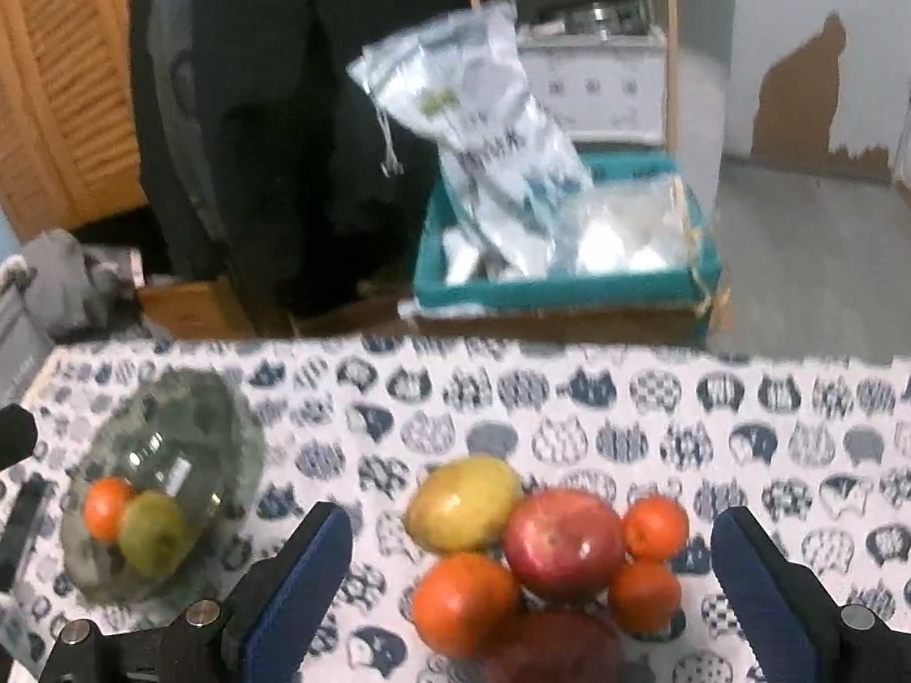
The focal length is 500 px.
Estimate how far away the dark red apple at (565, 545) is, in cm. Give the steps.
Actual size ≈ 7.2 cm
Opposite edges: (502, 545), (623, 545)
Size in pixels = 623 - 502 = 121 px
Depth = focal length * actual size / size in pixels = 500 * 7.2 / 121 = 29.8 cm
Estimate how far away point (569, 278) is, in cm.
52.9
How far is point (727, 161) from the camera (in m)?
1.49
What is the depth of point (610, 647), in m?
0.24
